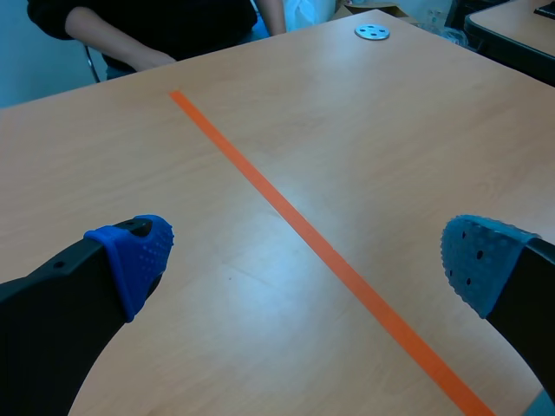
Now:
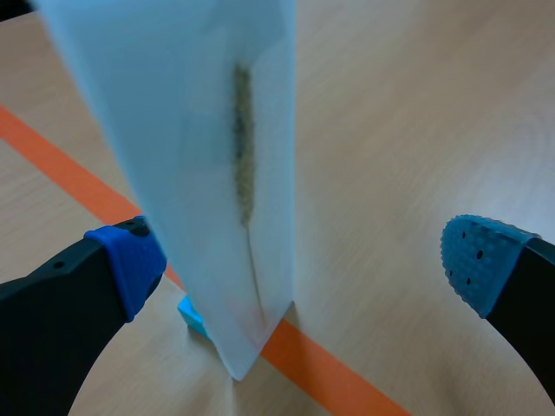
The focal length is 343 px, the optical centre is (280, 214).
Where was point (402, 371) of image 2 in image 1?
[364, 261]
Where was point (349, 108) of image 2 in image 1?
[381, 149]
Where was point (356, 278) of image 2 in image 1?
[357, 226]
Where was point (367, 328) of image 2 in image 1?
[355, 244]
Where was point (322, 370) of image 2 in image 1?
[332, 252]
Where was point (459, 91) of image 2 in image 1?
[448, 153]
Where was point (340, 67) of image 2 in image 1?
[384, 123]
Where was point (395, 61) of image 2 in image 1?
[418, 127]
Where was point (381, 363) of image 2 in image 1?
[356, 257]
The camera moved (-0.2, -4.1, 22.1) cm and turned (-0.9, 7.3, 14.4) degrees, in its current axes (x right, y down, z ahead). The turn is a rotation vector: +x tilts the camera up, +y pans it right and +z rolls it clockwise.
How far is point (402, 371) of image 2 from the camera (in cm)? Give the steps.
In image 1: (364, 261)
Lens distortion: small
With the camera's turn undone = (364, 261) rotated by (0.9, -7.3, -14.4) degrees = (327, 238)
Shift in y = 238 - 371 = -133 px
Pixels from centre = 238 - 214 = 24 px
Depth = (focal length * move down - pixels from centre * move ahead) / shift = (343 * (-4.1) - 24 * 22.1) / (-133) = (-1406.3 - 530.4) / (-133) = -1936.7 / (-133) = 14.6 cm
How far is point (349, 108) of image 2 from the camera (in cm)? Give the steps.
In image 1: (381, 149)
Lens distortion: small
With the camera's turn undone = (381, 149) rotated by (0.9, -7.3, -14.4) degrees = (316, 128)
Shift in x = 316 - 349 = -33 px
Pixels from centre = 316 - 280 = 36 px
Depth = (focal length * move right - pixels from centre * move ahead) / shift = (343 * (-0.2) - 36 * 22.1) / (-33) = (-68.6 - 795.6) / (-33) = -864.2 / (-33) = 26.2 cm
